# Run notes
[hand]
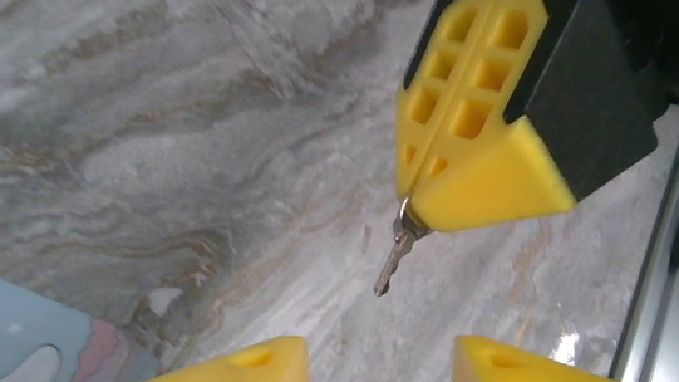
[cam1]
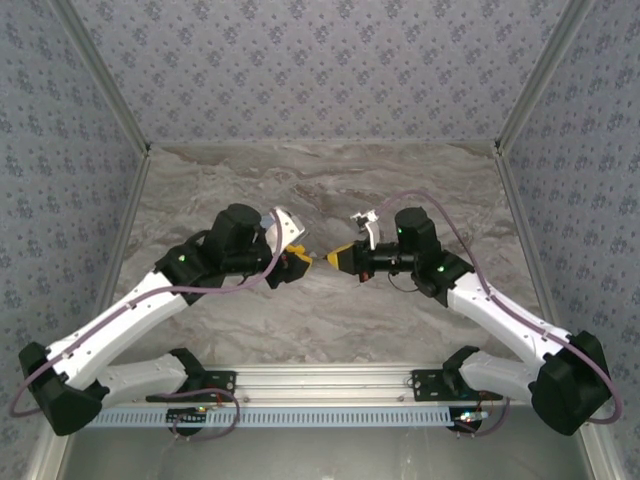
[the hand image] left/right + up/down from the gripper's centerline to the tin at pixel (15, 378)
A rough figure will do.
0.18 metres to the left and 0.12 metres down, then it's aligned.
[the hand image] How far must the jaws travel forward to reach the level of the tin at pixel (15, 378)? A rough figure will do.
Roughly 0.10 metres.
